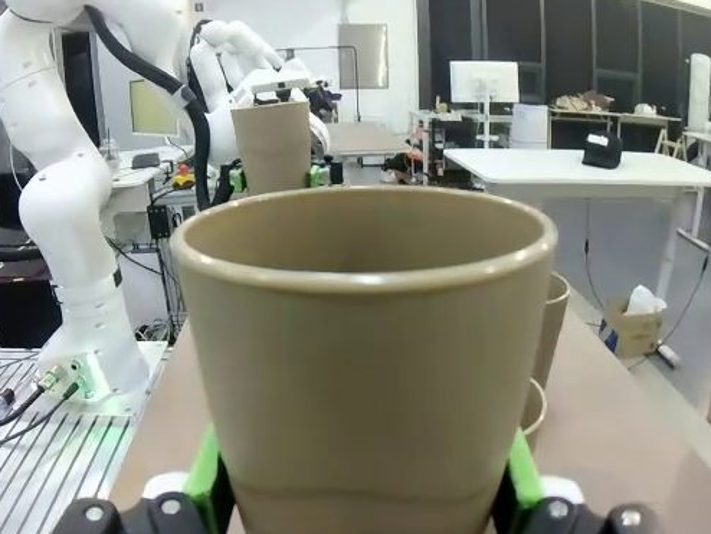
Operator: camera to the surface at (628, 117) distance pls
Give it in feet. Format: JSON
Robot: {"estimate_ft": 20.3}
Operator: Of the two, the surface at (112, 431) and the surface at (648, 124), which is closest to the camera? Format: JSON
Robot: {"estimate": "surface at (112, 431)"}
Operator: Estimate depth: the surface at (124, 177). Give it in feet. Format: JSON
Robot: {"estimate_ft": 8.1}
